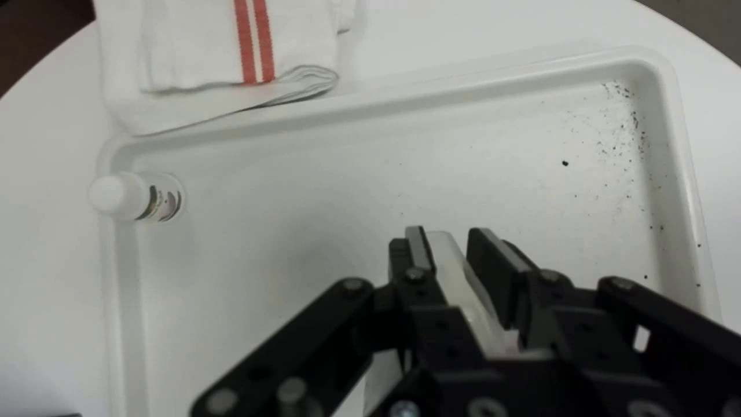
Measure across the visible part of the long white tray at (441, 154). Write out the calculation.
Real size ≈ 46.9 cm
Edges: (105, 283), (693, 176)
Size in pixels = sqrt((693 - 105)^2 + (283 - 176)^2) = 598 px
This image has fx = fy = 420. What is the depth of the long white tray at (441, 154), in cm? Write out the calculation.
Distance = focal length * real size / size in pixels = 420 * 46.9 / 598 = 32.9 cm
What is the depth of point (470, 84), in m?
0.326
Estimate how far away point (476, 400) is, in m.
0.075
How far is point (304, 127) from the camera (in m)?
0.366
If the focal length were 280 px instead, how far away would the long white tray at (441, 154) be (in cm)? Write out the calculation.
Distance = focal length * real size / size in pixels = 280 * 46.9 / 598 = 22.0 cm
